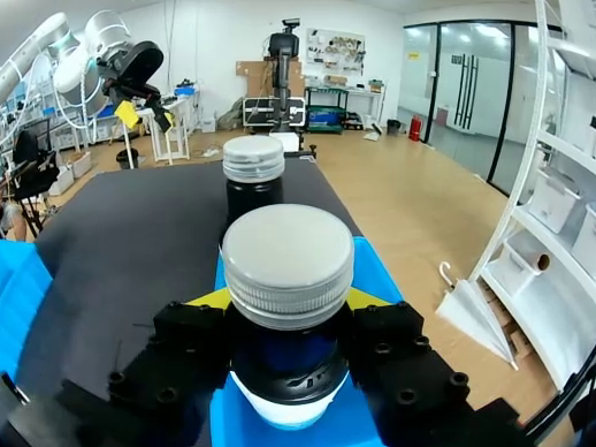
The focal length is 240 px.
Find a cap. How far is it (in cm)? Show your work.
Pixel: (288, 252)
Opposite edges: (224, 267), (352, 267)
Span in pixels = 352 − 224 = 128 px
Real span ≈ 4.1 cm
Depth = focal length × real span ÷ span in pixels = 240 × 4.1 ÷ 128 = 7.7 cm
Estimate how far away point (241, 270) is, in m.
0.07
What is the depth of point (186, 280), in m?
0.29
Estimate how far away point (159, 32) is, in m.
2.94
